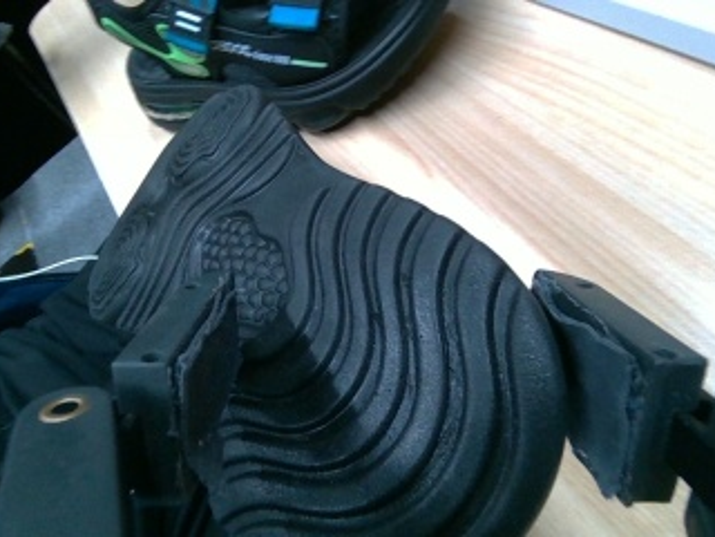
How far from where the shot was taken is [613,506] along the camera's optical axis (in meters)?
0.128

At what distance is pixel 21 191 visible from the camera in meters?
1.613

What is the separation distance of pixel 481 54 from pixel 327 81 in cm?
6.8

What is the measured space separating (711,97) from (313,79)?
0.144 m

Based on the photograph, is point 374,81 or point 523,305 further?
point 374,81

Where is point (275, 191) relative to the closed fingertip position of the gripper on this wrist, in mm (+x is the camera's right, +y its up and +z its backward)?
(-26, 26, -11)

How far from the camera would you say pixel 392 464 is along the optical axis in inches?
3.25

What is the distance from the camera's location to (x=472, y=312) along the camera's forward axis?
86 millimetres

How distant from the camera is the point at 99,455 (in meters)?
0.053

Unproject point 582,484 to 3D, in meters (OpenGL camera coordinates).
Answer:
(0.060, -0.058, -0.132)

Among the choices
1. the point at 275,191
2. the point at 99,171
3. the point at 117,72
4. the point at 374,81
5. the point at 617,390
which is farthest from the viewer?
the point at 117,72

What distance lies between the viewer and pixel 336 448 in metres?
0.087

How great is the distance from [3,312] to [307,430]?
0.393 m

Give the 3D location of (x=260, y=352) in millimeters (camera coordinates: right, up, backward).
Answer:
(-20, -17, -100)

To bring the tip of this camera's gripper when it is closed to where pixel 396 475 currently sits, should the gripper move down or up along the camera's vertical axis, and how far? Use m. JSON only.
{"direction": "down", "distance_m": 0.028}

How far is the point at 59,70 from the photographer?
37.8 cm

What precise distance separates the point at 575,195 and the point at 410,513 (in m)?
0.127

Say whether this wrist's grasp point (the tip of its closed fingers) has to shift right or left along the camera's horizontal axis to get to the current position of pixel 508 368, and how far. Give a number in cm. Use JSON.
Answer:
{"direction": "right", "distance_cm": 2.0}

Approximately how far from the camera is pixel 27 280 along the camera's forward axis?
0.401m

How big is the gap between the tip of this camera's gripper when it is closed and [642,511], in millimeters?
80

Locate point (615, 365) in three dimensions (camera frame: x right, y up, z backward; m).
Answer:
(0.038, -0.014, -0.073)

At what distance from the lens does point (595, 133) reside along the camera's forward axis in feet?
0.574

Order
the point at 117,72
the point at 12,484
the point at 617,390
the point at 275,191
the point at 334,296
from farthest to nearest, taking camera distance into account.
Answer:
the point at 117,72, the point at 275,191, the point at 334,296, the point at 617,390, the point at 12,484

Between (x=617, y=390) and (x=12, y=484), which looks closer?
(x=12, y=484)

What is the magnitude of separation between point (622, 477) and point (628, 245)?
0.333 ft

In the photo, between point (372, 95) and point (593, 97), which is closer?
point (593, 97)

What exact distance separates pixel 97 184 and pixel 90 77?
126.3 cm
